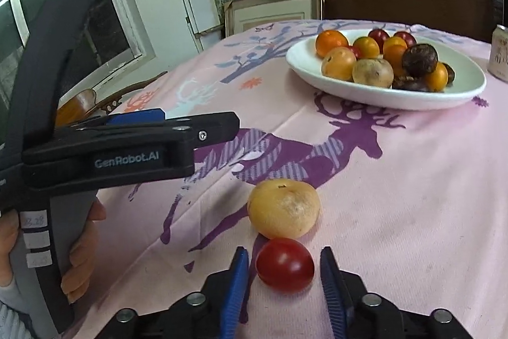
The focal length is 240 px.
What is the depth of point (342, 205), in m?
0.158
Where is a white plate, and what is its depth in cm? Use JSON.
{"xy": [469, 84], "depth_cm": 20.8}
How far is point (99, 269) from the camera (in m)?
0.153
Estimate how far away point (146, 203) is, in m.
0.195
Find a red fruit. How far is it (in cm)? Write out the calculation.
Pixel: (284, 264)
Edge pixels: (260, 250), (311, 280)
Apparent size = sqrt((311 - 260)**2 + (280 - 250)**2) = 59 px
Actual size ~ 3.0 cm
Distance from the camera = focal length * actual size / apparent size = 240 * 3.0 / 59 = 12.2 cm
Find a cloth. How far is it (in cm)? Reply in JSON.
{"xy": [466, 209], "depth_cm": 13.4}
